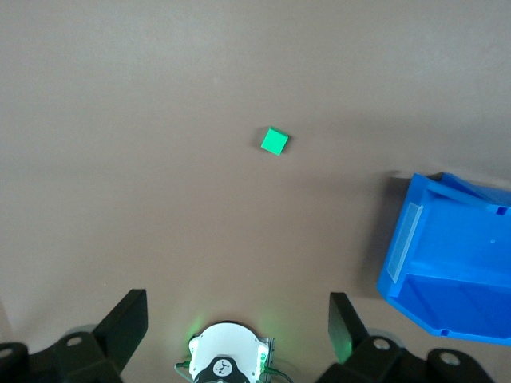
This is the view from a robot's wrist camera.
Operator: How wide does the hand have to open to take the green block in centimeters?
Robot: 3.6 centimetres.
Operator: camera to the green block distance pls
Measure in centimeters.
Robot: 53.8 centimetres.
